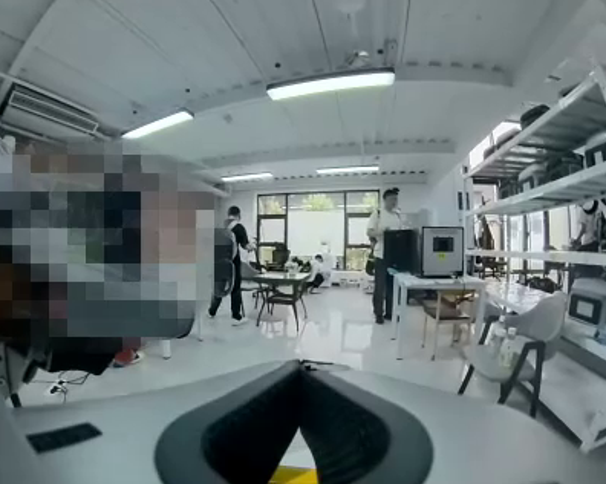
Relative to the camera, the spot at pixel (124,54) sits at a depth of 1.56 m.
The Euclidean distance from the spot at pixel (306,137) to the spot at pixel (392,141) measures 1.60 m.
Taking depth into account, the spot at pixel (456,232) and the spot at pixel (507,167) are 0.95 m apart.
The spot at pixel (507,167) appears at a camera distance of 1.88 m.
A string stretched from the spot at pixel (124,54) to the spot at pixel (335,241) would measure 4.82 m.
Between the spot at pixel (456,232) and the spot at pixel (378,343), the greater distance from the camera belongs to the spot at pixel (378,343).
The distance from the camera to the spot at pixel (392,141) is 3.94 m.
